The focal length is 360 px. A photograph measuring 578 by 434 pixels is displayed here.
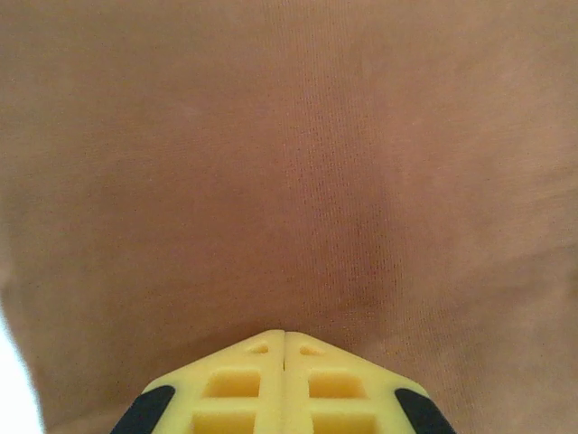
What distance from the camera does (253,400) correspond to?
0.060m

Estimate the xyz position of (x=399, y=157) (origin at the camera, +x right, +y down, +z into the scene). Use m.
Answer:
(0.036, -0.019, 0.108)

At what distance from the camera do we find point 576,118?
110 millimetres

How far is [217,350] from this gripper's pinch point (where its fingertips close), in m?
0.026

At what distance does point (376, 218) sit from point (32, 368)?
0.376ft

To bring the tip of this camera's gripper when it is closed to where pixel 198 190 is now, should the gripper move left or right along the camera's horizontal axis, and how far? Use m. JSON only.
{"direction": "left", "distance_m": 0.026}

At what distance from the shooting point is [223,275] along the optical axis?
0.108 metres

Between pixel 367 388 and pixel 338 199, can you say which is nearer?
pixel 367 388

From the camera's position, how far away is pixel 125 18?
100mm

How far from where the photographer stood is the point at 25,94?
100mm

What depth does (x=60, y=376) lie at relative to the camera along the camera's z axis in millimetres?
110

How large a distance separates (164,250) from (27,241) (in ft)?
0.134

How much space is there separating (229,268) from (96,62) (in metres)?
0.071

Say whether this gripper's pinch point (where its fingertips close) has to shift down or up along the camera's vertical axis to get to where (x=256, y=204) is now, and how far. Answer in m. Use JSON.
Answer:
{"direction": "up", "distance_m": 0.039}

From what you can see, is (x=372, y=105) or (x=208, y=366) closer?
(x=208, y=366)

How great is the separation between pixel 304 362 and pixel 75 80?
0.098 metres

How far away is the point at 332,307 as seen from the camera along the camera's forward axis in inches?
4.31

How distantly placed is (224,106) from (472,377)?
11.8 centimetres

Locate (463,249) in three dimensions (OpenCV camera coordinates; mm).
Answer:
(57, 9, 112)

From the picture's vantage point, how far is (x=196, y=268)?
0.352 feet

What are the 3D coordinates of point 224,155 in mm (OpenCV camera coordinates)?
(-17, -19, 105)

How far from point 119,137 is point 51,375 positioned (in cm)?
7.7

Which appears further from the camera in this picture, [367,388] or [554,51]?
[554,51]

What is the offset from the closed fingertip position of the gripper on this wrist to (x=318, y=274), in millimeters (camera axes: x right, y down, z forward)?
(10, -18, 15)

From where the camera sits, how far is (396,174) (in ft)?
0.356
